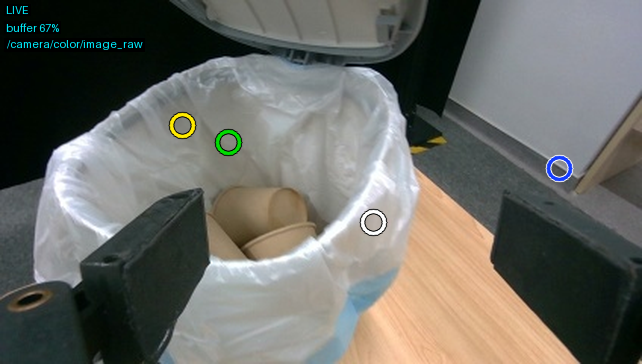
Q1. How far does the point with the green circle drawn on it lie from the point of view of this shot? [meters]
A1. 0.324 m

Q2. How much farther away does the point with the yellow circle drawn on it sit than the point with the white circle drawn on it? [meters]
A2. 0.100 m

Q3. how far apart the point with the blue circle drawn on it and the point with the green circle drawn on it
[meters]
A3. 1.481 m

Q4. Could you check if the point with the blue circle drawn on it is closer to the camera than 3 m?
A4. Yep

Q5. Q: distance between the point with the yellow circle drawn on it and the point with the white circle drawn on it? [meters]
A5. 0.191 m

